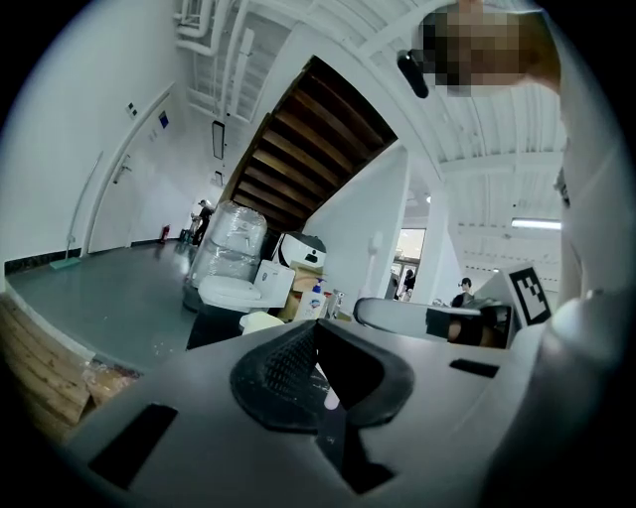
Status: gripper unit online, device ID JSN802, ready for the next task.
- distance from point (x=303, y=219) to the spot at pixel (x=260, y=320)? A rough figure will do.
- Best guess: 2.4 meters.
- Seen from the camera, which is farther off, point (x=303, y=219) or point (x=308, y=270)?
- point (x=303, y=219)
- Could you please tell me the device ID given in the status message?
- The device ID is JSN802.
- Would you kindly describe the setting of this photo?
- It is an indoor space with white walls, a smooth grey-green floor and exposed pipes along a white ceiling.
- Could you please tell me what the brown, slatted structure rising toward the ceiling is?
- It is a staircase, seen from below.
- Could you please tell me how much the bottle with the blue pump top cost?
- Sorry, I can't tell its price.
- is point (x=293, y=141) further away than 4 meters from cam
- no
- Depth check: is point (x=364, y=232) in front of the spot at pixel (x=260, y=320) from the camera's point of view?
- no
